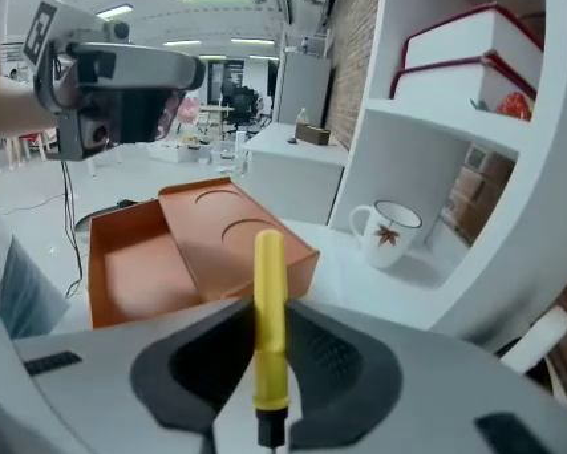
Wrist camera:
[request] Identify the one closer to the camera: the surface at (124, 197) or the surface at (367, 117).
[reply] The surface at (367, 117) sits closer.
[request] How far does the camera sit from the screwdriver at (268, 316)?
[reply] Approximately 110 millimeters.
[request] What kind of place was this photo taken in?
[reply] It was taken indoors, in a bright open workspace with ceiling lights and a brick wall.
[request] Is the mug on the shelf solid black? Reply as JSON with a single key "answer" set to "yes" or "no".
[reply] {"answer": "no"}
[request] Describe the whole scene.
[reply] A dark gripper in the foreground holds a yellow-handled tool, with an open orange box on a white surface beyond it. To the right, white shelving holds a mug with a leaf design and white boxes with red edges. Another robotic device reaches in from the upper left, and a bright room with a brick wall and a desk area fills the background.
